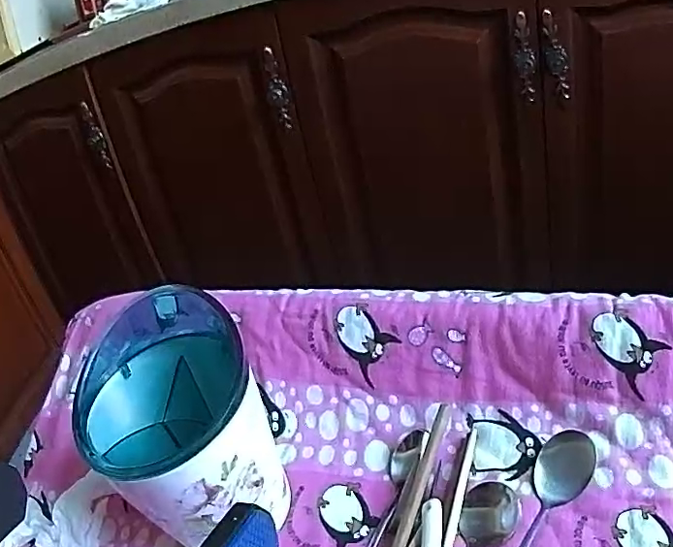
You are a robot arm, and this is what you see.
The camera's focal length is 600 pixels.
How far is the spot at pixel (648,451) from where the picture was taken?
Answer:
33.5 cm or so.
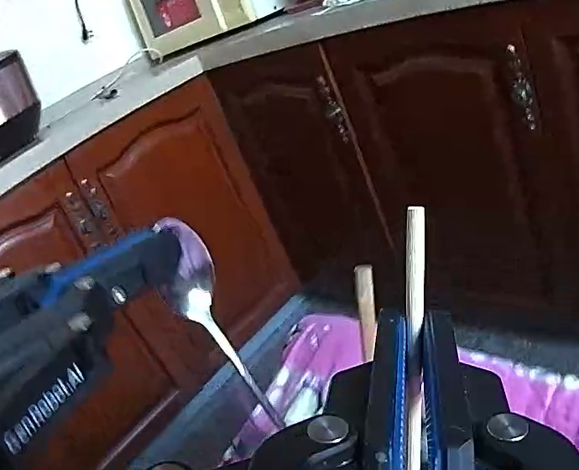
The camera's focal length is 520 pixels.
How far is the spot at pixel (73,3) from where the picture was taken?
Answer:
147.5 cm or so.
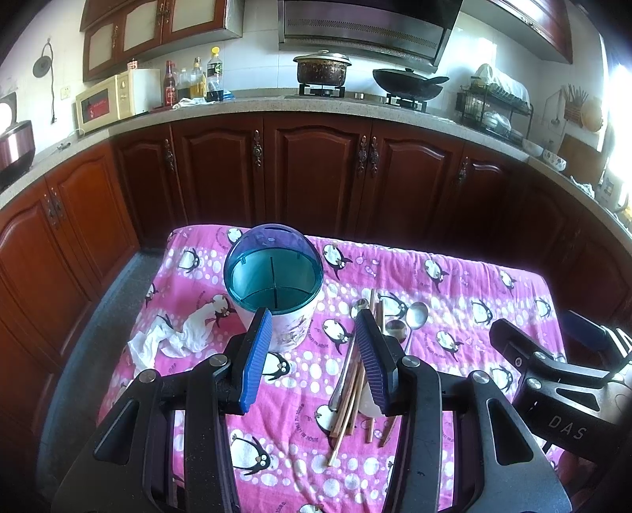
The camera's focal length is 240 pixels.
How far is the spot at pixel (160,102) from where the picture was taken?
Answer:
102.9 cm or so.
